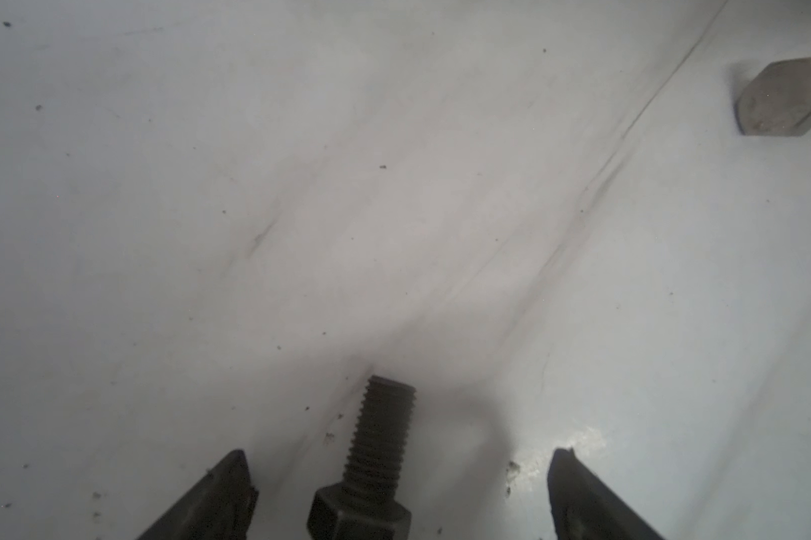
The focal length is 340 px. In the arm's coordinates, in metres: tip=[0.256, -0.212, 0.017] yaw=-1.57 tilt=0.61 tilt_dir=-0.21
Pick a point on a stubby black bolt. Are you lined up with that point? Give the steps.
Stubby black bolt: pixel (363, 480)
Spot straight below the gripper: (401, 470)
Offset right in the picture ≈ -0.011 m
Offset up in the picture ≈ 0.002 m
Picture right, in the arm's axes = (cos(yaw), sin(yaw)) = (cos(-1.57), sin(-1.57)) = (0.001, -1.000)
Picture up, in the arm's axes = (-sin(yaw), cos(yaw)) = (1.000, 0.001)
Move = offset right × picture right + offset up × picture up = -0.011 × (0.001, -1.000) + 0.002 × (1.000, 0.001) = (0.002, 0.011) m
New position = tip + move = (0.256, -0.212) + (0.002, 0.011) = (0.258, -0.201) m
Distance to move = √(0.002² + 0.011²) = 0.011 m
Lined up (within 0.02 m)? 0.011 < 0.02, so yes
